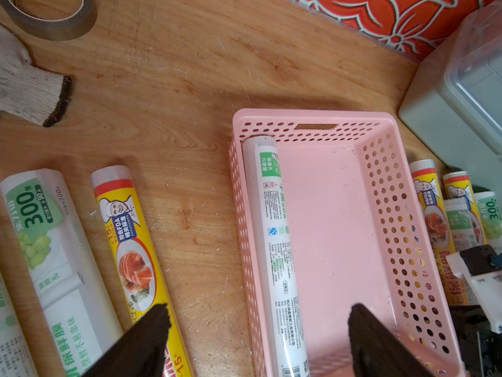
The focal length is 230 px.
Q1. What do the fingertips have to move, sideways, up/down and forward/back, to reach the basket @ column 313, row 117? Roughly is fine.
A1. It's 8cm right, 3cm up and 24cm forward.

